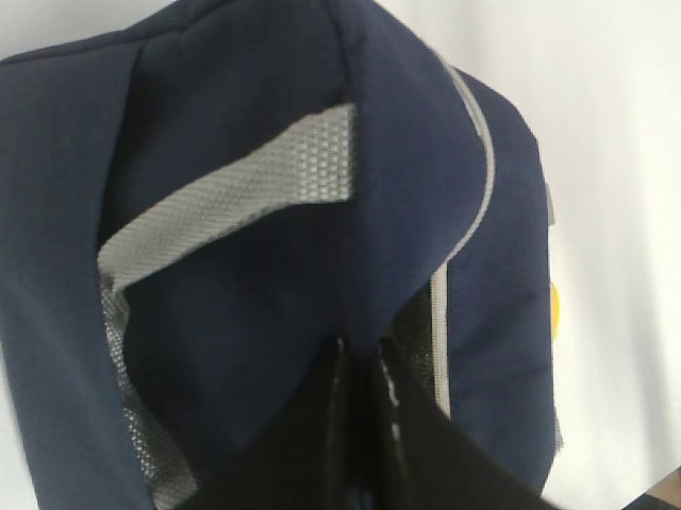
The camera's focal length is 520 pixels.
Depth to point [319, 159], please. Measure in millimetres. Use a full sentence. The camera sees point [319, 159] at a depth of 96 millimetres.
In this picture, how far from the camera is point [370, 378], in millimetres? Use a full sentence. Point [370, 378] appears at a camera distance of 97 millimetres.
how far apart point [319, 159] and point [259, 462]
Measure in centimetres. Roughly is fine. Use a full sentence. The Euclidean distance from point [319, 159] to point [259, 462] measures 5 centimetres.
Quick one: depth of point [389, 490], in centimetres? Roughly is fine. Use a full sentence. From the viewpoint of this photo, point [389, 490] is 7 centimetres away.
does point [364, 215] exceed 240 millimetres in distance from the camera no
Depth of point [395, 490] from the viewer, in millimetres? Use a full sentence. Point [395, 490] has a depth from the camera of 65 millimetres.
